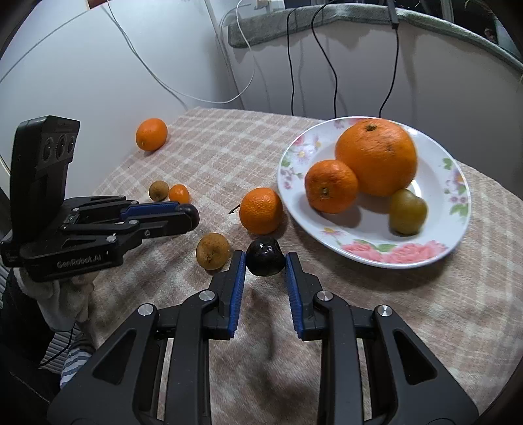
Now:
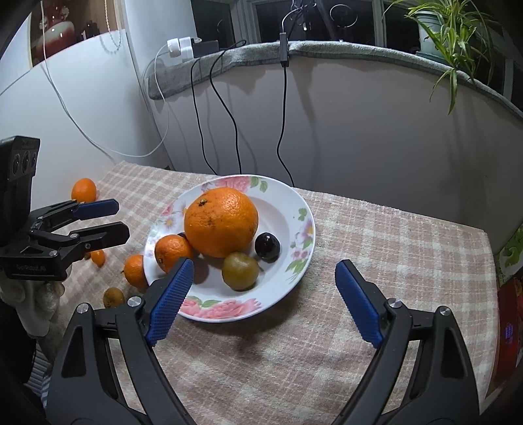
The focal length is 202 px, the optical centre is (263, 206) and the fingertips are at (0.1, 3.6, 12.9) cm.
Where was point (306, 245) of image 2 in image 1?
[461, 191]
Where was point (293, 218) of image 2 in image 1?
[438, 166]
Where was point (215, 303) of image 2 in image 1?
[392, 247]
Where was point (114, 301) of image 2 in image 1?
[218, 252]
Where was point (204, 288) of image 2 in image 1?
[363, 233]
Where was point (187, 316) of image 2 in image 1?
[369, 262]
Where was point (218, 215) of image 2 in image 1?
[397, 141]
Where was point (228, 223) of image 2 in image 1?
[406, 152]
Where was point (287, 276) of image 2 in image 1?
[455, 219]
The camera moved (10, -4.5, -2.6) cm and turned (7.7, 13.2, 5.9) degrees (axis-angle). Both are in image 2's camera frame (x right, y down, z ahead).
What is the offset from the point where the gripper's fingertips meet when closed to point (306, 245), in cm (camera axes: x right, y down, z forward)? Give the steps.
Same point in image 1: (461, 191)
Lens distortion: too large to triangulate
Depth ~ 16.9 cm
Right of the camera ~ 3.8 cm
Down from the camera ~ 3.3 cm
Offset = (right, down, depth) - fingertips = (3.8, 3.3, 16.9) - (0.1, 3.6, 12.9) = (3.7, -0.3, 4.0) cm
If I closed now, would that point be between the fingertips? no
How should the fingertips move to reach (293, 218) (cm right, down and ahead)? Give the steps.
Same point in image 1: (438, 166)
Lens distortion: too large to triangulate
Depth ~ 20.2 cm
Right of the camera = (x - centre x) * depth / focal length = (293 - 263) * 20.2 / 202 = 3.0 cm
Down from the camera = (y - centre y) * depth / focal length = (218 - 206) * 20.2 / 202 = 1.2 cm
Offset = (right, down, depth) - fingertips = (3.0, 1.2, 20.2) - (0.1, 3.6, 12.9) = (2.9, -2.4, 7.3) cm
If I closed now, would that point be between the fingertips? no
